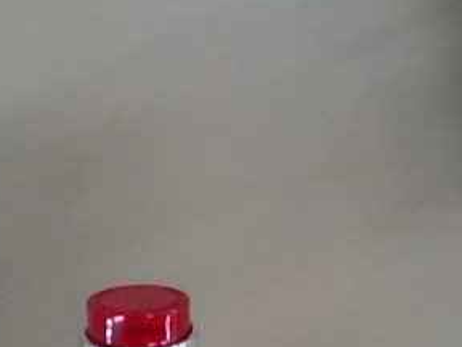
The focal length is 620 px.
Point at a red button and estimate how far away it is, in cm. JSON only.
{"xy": [132, 318], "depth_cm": 14.5}
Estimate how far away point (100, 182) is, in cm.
37.9
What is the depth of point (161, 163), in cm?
37.8
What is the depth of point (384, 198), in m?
0.398
